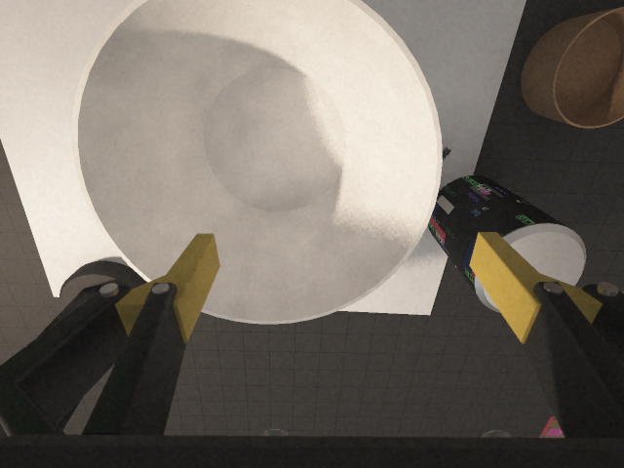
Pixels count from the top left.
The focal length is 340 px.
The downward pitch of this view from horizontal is 63 deg.
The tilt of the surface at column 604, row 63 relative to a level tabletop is 0 deg.
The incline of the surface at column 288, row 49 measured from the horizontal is 67 deg.
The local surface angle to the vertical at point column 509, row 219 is 0 deg.
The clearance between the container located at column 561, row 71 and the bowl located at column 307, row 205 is 12 centimeters.
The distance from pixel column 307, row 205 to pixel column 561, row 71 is 23 centimeters.
